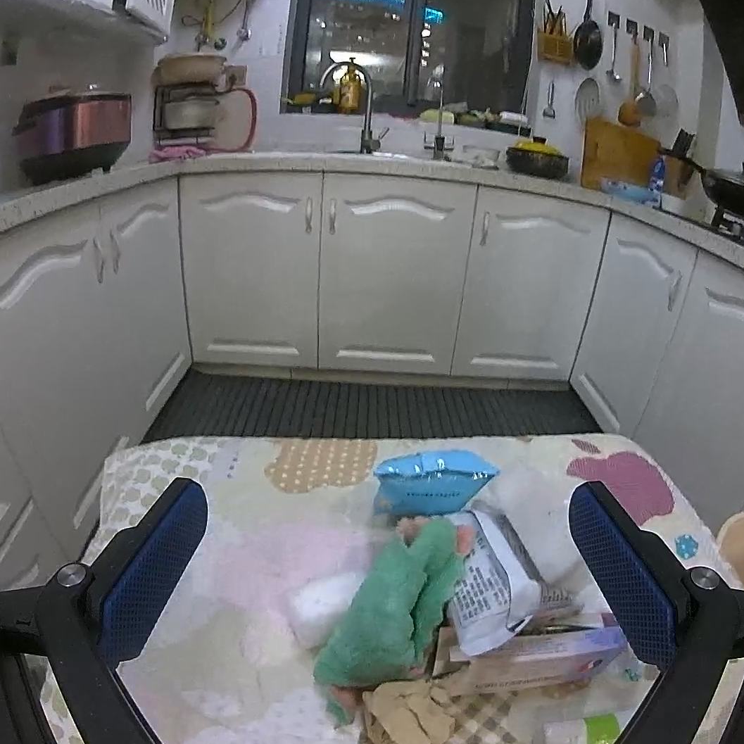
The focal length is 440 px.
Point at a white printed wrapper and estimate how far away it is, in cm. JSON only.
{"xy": [493, 594], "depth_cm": 21.1}
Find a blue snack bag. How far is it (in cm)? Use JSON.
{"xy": [430, 481], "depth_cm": 28.3}
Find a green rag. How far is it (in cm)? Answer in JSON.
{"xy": [395, 612], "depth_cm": 21.3}
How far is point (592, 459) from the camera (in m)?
0.44
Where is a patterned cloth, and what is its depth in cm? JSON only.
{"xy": [226, 619], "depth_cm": 25.7}
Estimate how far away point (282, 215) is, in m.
1.21
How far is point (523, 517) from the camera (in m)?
0.24
